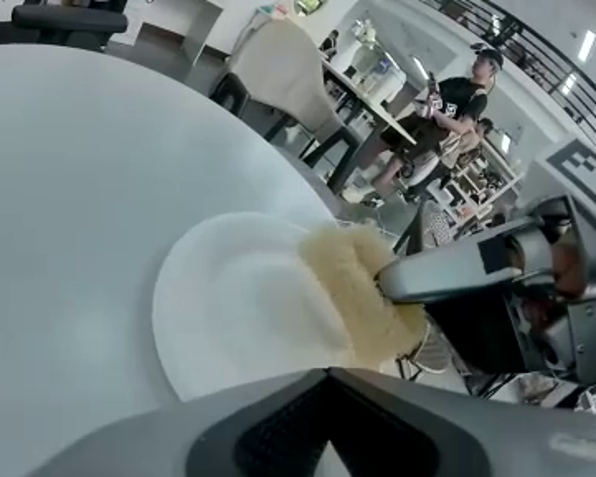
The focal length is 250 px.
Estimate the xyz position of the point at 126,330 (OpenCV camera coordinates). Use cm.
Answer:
(-8.2, 4.2, 10.3)

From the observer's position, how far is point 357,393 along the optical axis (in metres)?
0.08

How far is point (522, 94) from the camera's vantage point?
8.936ft

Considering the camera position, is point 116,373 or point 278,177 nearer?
point 116,373

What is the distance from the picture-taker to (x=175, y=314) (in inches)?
4.65

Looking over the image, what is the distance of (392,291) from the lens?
5.72 inches

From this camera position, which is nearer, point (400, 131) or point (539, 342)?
point (539, 342)

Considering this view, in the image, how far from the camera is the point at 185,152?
196mm

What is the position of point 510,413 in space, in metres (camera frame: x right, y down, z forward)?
(0.066, 0.055, 0.051)

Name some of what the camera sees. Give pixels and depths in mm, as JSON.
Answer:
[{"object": "plate", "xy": [223, 319], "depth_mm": 131}]

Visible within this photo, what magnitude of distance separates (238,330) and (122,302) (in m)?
0.06

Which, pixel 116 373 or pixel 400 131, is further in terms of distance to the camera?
pixel 400 131

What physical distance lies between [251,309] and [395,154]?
197.8cm

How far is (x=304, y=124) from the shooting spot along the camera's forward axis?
2.853ft

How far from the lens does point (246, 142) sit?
25.8 cm

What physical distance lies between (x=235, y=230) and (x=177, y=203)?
44mm

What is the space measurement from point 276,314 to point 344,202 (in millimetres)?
2070

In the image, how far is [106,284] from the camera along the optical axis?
0.11 m
